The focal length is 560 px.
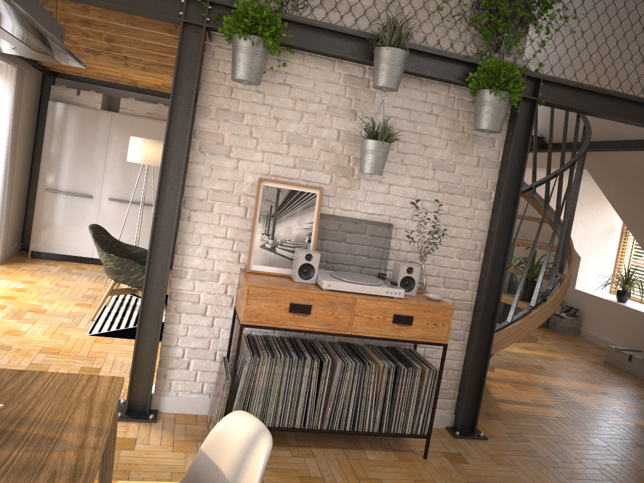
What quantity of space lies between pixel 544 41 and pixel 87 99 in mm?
5570

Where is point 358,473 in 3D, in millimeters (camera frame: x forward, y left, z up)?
(3117, -202, -1432)

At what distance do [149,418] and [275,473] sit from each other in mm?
869

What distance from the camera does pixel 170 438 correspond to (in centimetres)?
316

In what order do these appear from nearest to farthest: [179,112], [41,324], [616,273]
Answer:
[179,112], [41,324], [616,273]

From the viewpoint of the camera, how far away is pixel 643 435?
175 inches

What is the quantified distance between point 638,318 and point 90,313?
6.39 meters

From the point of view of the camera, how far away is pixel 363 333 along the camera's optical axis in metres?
3.24

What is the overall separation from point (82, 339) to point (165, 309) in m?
1.16

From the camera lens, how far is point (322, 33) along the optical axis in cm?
342

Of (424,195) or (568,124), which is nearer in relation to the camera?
(424,195)

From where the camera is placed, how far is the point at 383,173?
3652 millimetres

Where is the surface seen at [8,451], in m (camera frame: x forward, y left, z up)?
(1.45, 0.82, -0.61)

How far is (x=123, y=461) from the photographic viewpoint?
285 centimetres

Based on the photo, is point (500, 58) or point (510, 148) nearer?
point (500, 58)

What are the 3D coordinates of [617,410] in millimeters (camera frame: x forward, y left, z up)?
(4942, -2619, -1708)

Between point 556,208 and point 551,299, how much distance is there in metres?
1.22

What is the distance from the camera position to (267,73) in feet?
11.2

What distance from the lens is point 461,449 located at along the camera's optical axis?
363 cm

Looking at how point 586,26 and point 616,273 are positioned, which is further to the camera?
point 616,273

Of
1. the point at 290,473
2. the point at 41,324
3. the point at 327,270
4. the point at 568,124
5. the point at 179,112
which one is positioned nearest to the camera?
the point at 290,473

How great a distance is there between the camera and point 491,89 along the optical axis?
11.4 ft

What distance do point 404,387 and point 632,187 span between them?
3.97 meters
